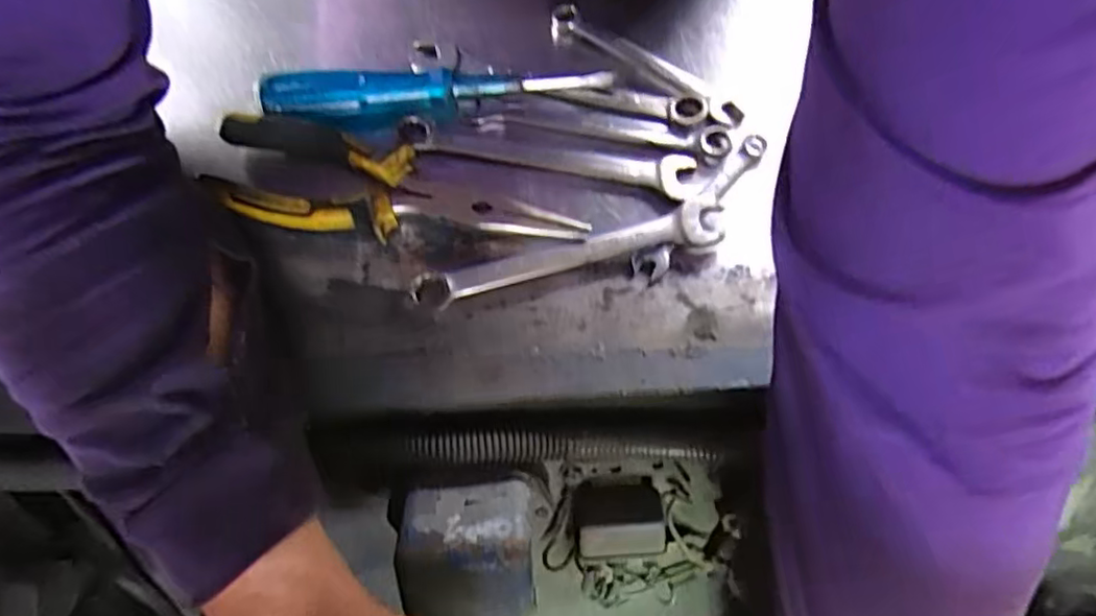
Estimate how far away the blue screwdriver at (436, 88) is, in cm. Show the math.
Edges: (257, 93), (613, 86)
True span across the view ≈ 19.6 cm
Span in the image = √((613 − 257)² + (93 − 86)²) = 356 px
Focal length ≈ 650 px
Depth = focal length × true span / span in the image = 650 × 19.6 / 356 = 35.8 cm
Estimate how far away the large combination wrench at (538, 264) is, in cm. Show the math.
Edges: (409, 295), (723, 216)
True span across the view ≈ 17.1 cm
Span in the image = √((723 − 409)² + (295 − 216)²) = 324 px
Depth = focal length × true span / span in the image = 650 × 17.1 / 324 = 34.3 cm
